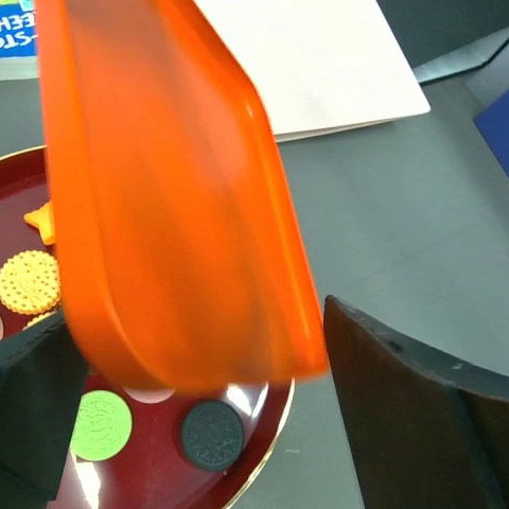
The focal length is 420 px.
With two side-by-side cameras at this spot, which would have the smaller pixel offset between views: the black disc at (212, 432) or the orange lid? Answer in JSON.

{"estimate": "the black disc"}

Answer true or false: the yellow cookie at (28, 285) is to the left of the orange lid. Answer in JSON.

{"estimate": "true"}

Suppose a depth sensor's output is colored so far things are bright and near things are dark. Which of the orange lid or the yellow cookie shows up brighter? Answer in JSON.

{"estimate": "the yellow cookie"}

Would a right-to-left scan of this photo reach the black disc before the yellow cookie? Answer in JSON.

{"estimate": "yes"}

